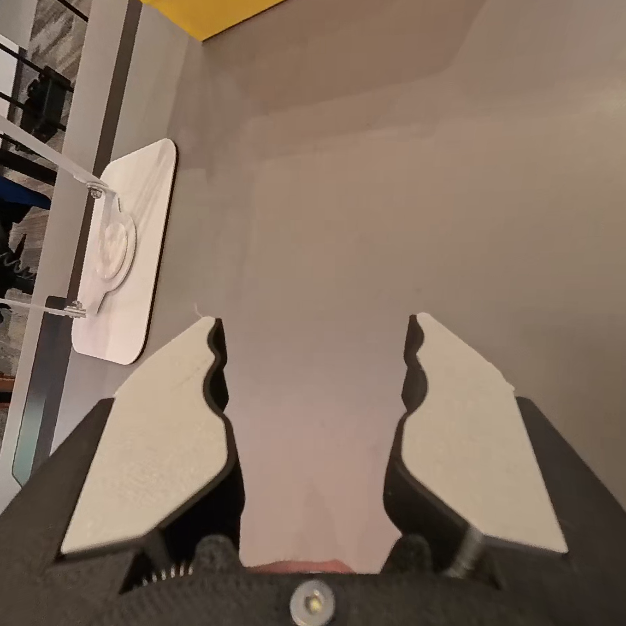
**Question:** Depth comparison between the surface at (210, 118) and the surface at (20, 34): which is farther?
A: the surface at (210, 118)
B: the surface at (20, 34)
**Answer:** B: the surface at (20, 34)

**Question:** Depth comparison between the surface at (426, 47) and the surface at (608, 347): which is farther?
A: the surface at (426, 47)
B: the surface at (608, 347)
**Answer:** A: the surface at (426, 47)

**Question:** Depth comparison between the surface at (470, 135) and the surface at (319, 327): which is farther?
A: the surface at (470, 135)
B: the surface at (319, 327)
**Answer:** B: the surface at (319, 327)

**Question:** how far between the surface at (20, 34) and the surface at (131, 128)
A: 346.7 inches
B: 120.8 inches
C: 204.7 inches
**Answer:** C: 204.7 inches

**Question:** Tell me how far into the scene the surface at (131, 128) sits, measured from the camera.
A: 126.3 inches
B: 65.7 inches
C: 34.2 inches
D: 17.8 inches
**Answer:** D: 17.8 inches

**Question:** Any idea how far the surface at (210, 118) is from the surface at (608, 347)?
A: 28.9 inches
B: 60.9 inches
C: 13.7 inches
**Answer:** C: 13.7 inches

**Question:** What is the Euclidean distance between the surface at (319, 327) and the surface at (426, 47)?
A: 6.7 inches
B: 14.2 inches
C: 1.5 inches
D: 3.1 inches
**Answer:** A: 6.7 inches

